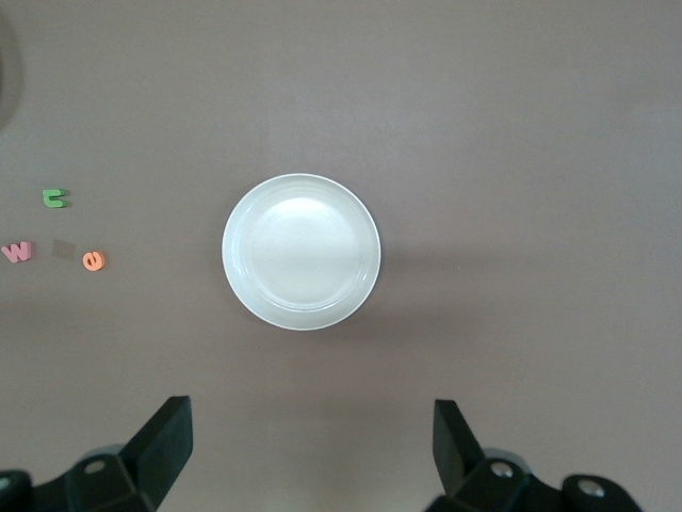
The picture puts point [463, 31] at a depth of 48.6 cm.
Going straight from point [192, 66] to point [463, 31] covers 33.0 cm.
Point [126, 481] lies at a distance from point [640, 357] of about 63.8 cm.
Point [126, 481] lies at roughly 10.3 cm from the camera.
